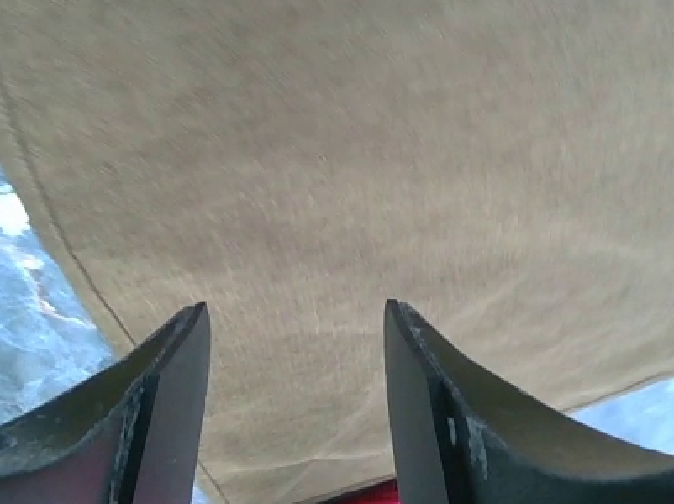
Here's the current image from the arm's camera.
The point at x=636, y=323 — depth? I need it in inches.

Its depth is about 17.2 in.

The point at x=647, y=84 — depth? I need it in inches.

Its depth is about 10.3 in.

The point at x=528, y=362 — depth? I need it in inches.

Its depth is about 16.8 in.

